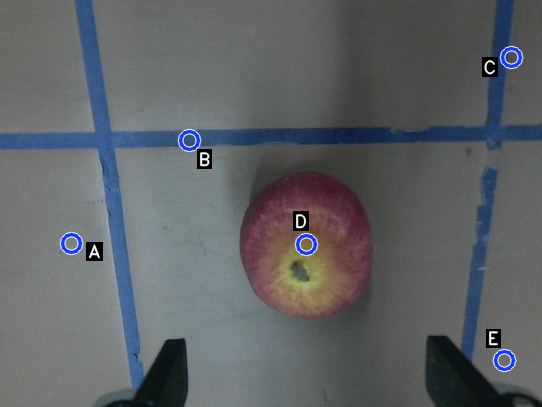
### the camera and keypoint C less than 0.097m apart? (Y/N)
N

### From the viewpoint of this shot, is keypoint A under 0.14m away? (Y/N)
N

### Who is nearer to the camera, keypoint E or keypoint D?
keypoint D

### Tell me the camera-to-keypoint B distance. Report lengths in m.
0.239

